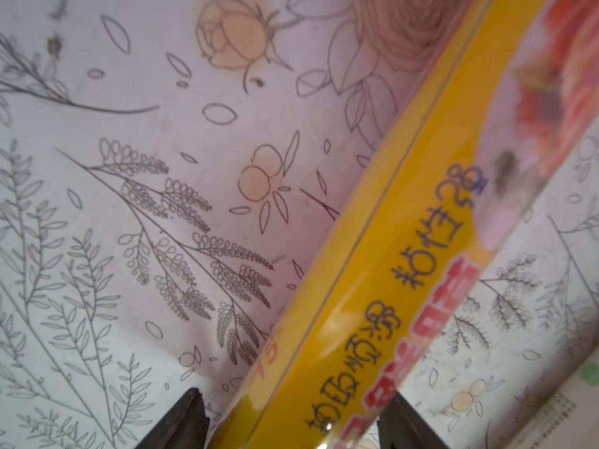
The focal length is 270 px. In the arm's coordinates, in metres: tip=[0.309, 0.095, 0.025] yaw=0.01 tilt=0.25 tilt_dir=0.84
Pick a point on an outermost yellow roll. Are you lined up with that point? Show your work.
Outermost yellow roll: pixel (284, 421)
Going straight down, the gripper lands at: (297, 395)
Offset right in the picture ~ -0.007 m
Offset up in the picture ~ 0.012 m (as if seen from straight overhead; perspective puts the point's pixel below the landing spot)
Picture right, in the arm's axes = (cos(yaw), sin(yaw)) = (cos(0.01), sin(0.01)) = (1.000, 0.010)
Picture up, in the arm's axes = (-sin(yaw), cos(yaw)) = (-0.010, 1.000)
Move = offset right * picture right + offset up * picture up = -0.007 * (1.000, 0.010) + 0.012 * (-0.010, 1.000) = (-0.007, 0.012) m
Goal = tip + move = (0.309, 0.095) + (-0.007, 0.012) = (0.302, 0.107) m
Length of the move = sqrt((-0.007)**2 + 0.012**2) = 0.014 m
Lined up (within 0.02 m)? 0.014 < 0.02, so yes
